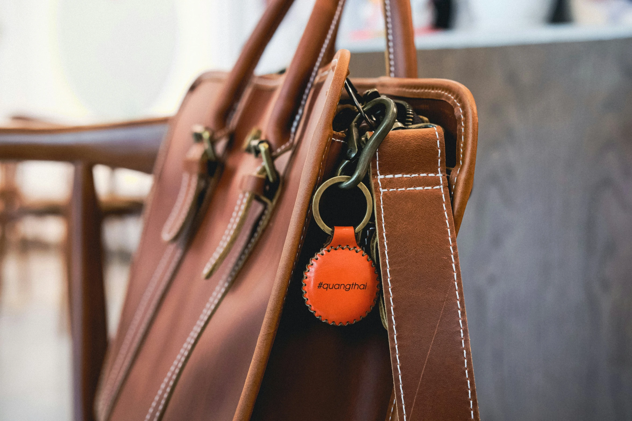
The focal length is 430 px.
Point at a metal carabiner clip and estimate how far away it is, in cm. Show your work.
Position in the image: (369, 143)
Opposite edges: (343, 189), (387, 98)
Span in pixels = √((387 − 343)² + (189 − 98)²) = 101 px
Physical span ≈ 5.1 cm
Distance = focal length × physical span / span in pixels = 430 × 5.1 / 101 = 21.7 cm
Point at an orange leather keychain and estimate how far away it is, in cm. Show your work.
Position in the image: (340, 271)
Opposite edges: (340, 324), (342, 175)
Span in pixels = √((342 − 340)² + (324 − 175)²) = 149 px
Physical span ≈ 7.6 cm
Distance = focal length × physical span / span in pixels = 430 × 7.6 / 149 = 21.9 cm
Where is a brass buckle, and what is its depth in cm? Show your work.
Position in the image: (262, 151)
Opposite edges: (250, 130), (276, 181)
Span in pixels = √((276 − 250)² + (181 − 130)²) = 57 px
Physical span ≈ 3.8 cm
Distance = focal length × physical span / span in pixels = 430 × 3.8 / 57 = 28.7 cm
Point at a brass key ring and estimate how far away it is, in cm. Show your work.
Position in the image: (324, 188)
Opposite edges: (311, 204), (372, 202)
Span in pixels = √((372 − 311)² + (204 − 202)²) = 61 px
Physical span ≈ 3.1 cm
Distance = focal length × physical span / span in pixels = 430 × 3.1 / 61 = 21.9 cm
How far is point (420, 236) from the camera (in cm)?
22.0
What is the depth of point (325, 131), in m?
0.21
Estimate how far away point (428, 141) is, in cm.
22.4
